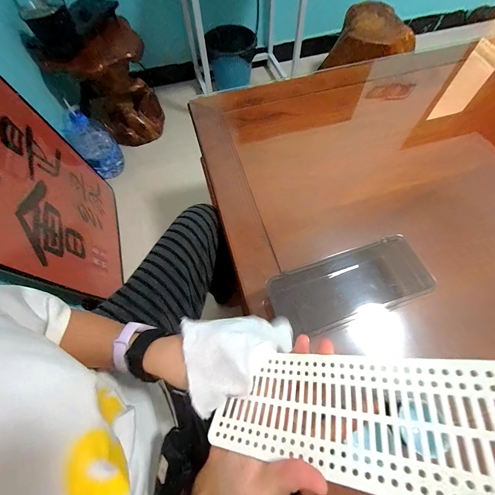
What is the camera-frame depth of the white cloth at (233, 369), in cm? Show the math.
Edge pixels: (182, 348), (292, 348)
Actual size parallel to the image plane ≈ 12.2 cm
Size in pixels = 292 − 182 = 110 px
Focal length ≈ 260 px
Depth = focal length × actual size / size in pixels = 260 × 12.2 / 110 = 28.8 cm
